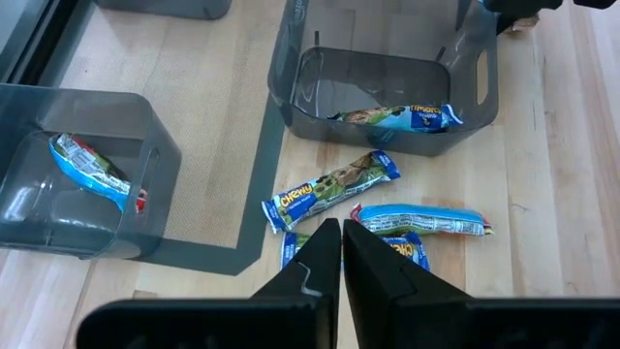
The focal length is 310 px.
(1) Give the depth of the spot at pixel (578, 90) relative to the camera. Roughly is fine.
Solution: 35 centimetres
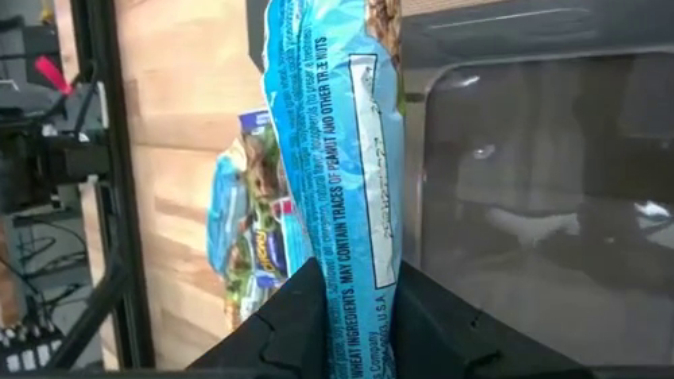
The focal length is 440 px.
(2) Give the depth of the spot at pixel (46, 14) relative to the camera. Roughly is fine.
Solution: 291 centimetres
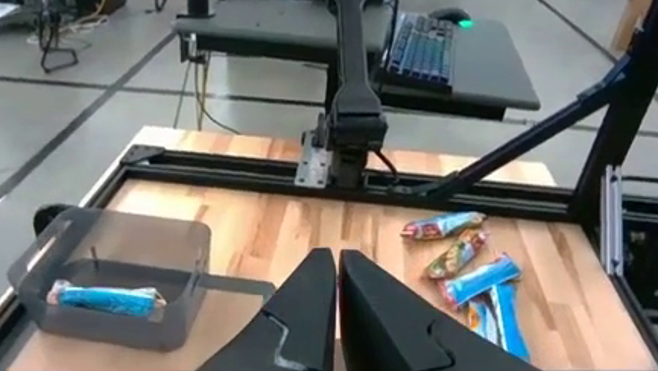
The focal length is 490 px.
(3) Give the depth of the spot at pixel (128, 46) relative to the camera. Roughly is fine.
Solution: 377 centimetres
